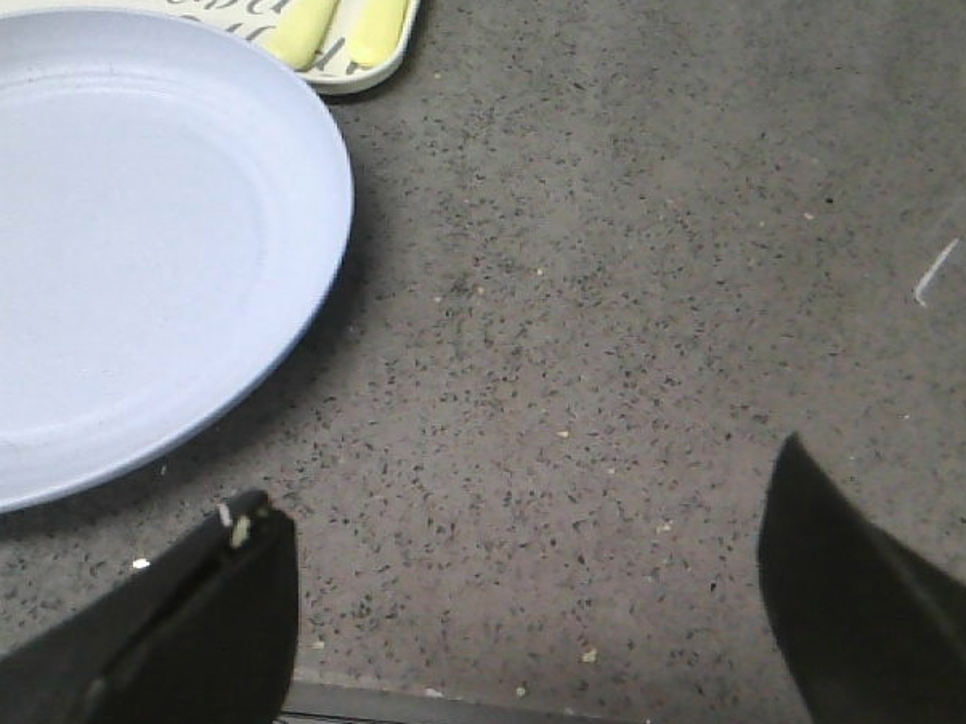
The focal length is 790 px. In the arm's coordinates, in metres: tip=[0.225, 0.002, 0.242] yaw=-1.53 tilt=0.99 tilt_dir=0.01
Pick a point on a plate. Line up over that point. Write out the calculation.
Plate: pixel (175, 170)
Going straight down, the gripper lands at: (506, 717)
Error right in the picture ≈ -0.135 m
Error up in the picture ≈ 0.202 m
Picture right, in the arm's axes = (cos(yaw), sin(yaw)) = (cos(-1.53), sin(-1.53)) = (0.041, -0.999)
Picture up, in the arm's axes = (-sin(yaw), cos(yaw)) = (0.999, 0.041)
Move = error right · picture right + error up · picture up = -0.135 · (0.041, -0.999) + 0.202 · (0.999, 0.041) = (0.196, 0.143) m
Goal = tip + move = (0.225, 0.002) + (0.196, 0.143) = (0.421, 0.145) m
Distance to move = √(0.196² + 0.143²) = 0.243 m
Lined up before the move (within 0.02 m)? 0.243 ≥ 0.02, so no
